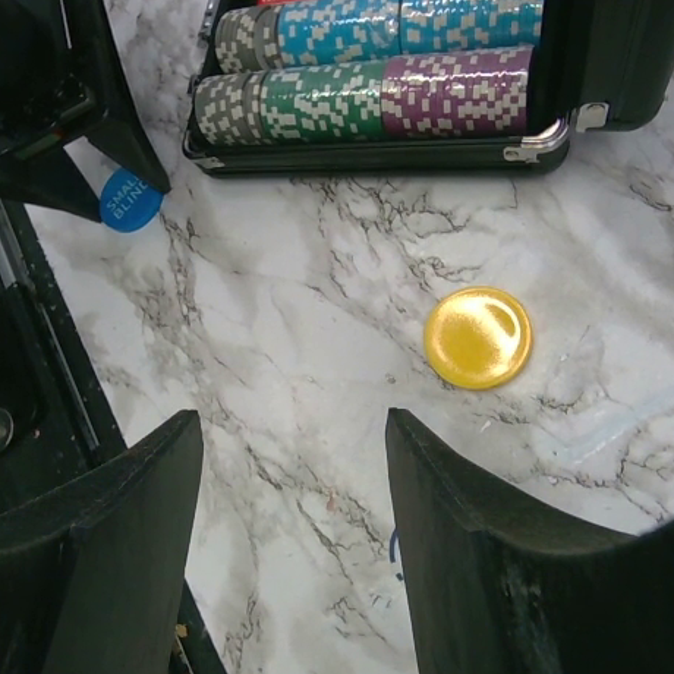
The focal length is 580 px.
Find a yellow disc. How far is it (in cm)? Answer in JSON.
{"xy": [476, 336], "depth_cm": 27.0}
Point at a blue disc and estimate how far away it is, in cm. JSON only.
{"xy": [131, 204], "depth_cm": 37.8}
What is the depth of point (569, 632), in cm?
4.9
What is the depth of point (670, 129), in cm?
26.5
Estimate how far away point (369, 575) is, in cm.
26.7
